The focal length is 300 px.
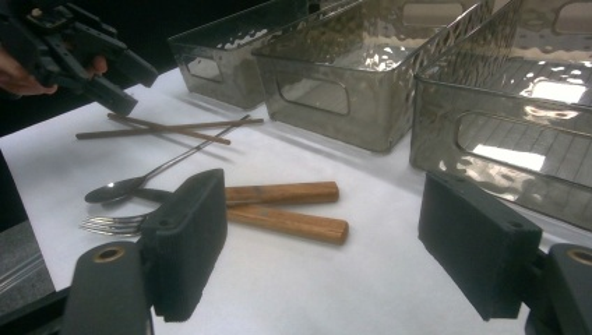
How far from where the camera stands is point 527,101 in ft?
0.53

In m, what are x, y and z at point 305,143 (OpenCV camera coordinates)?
(0.010, -0.025, 0.302)

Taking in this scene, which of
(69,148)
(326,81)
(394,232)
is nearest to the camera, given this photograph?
(394,232)

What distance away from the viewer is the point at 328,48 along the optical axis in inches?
16.47

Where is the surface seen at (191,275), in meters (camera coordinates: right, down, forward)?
(-0.025, 0.026, 0.072)

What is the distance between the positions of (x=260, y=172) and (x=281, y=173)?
0.02 meters

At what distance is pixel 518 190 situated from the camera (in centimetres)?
19.5

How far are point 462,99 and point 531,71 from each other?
0.24 meters

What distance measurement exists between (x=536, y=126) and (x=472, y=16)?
20.6 centimetres

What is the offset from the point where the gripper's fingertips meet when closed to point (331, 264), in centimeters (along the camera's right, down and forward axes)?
(1.4, 5.3, 8.2)

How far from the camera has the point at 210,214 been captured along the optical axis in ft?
0.28

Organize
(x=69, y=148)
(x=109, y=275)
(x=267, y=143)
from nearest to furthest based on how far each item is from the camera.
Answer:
(x=109, y=275) < (x=267, y=143) < (x=69, y=148)

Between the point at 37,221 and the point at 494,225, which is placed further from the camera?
the point at 37,221

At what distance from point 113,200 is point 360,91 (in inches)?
9.41

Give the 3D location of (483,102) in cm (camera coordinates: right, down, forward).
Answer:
(11.3, -3.9, 17.9)

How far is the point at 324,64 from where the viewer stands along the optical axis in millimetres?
249

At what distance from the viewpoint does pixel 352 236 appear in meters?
0.21

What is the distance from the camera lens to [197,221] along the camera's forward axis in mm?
76

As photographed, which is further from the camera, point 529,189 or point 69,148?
point 69,148

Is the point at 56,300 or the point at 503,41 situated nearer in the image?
the point at 56,300

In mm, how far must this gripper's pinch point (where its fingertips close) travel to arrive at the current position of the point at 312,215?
105

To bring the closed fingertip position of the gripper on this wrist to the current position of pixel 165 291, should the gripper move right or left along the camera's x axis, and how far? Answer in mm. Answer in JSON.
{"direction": "left", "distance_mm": 39}

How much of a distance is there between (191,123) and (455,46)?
0.29 meters

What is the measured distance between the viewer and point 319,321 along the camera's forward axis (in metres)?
0.17

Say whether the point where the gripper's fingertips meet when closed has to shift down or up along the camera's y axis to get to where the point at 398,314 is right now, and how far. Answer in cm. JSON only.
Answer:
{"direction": "down", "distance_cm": 7.1}

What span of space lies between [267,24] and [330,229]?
17.61 inches

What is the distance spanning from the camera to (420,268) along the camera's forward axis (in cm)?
18.2
